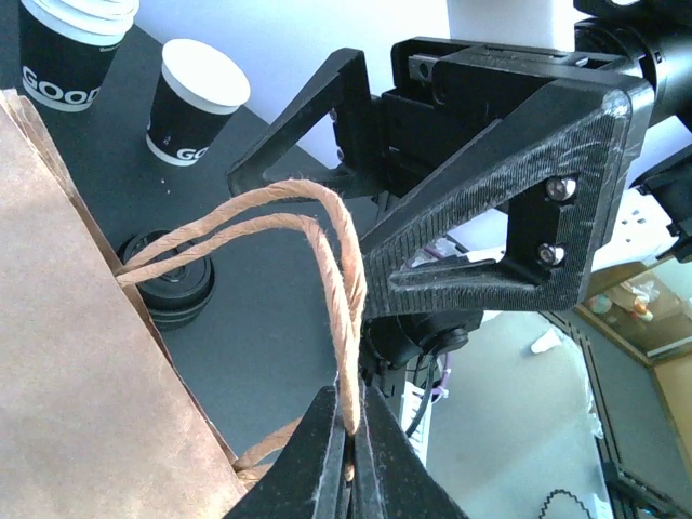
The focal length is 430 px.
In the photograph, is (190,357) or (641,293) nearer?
(190,357)

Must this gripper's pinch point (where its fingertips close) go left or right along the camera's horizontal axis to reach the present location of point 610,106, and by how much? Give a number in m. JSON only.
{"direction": "right", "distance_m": 0.059}

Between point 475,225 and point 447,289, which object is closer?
point 447,289

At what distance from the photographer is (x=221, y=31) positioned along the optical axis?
0.607 metres

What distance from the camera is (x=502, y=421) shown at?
583mm

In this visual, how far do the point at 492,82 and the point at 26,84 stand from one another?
1.526 ft

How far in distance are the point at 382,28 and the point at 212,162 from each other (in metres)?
0.292

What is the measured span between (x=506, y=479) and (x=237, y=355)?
0.377m

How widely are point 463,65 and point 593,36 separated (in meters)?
0.065

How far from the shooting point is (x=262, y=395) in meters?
0.393

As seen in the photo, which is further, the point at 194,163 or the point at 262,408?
the point at 194,163

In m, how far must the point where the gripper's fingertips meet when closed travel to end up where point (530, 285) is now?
0.065

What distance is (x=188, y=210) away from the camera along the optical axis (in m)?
0.454

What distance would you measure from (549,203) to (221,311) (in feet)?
1.165

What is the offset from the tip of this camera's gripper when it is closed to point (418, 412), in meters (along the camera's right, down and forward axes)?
(0.072, 0.118, 0.331)

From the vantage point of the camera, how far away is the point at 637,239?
0.387m

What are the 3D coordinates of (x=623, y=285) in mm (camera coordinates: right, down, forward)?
(2004, 171, 3045)

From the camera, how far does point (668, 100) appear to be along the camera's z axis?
17.1cm

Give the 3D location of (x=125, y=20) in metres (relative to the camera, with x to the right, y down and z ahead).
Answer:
(-0.198, -0.217, 0.374)

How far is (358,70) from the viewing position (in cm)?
17.4

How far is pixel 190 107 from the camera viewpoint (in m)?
0.410

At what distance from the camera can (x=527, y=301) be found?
0.126 m

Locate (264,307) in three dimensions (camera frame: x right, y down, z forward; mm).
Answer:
(-88, 48, 447)

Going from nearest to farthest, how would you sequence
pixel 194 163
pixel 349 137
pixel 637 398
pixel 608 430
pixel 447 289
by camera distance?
pixel 447 289 < pixel 349 137 < pixel 194 163 < pixel 608 430 < pixel 637 398

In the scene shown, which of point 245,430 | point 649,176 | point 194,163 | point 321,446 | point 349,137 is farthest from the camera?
point 194,163

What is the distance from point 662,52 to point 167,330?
375 mm

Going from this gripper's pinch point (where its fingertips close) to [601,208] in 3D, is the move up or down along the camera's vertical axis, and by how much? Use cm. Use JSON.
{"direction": "up", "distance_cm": 4.7}
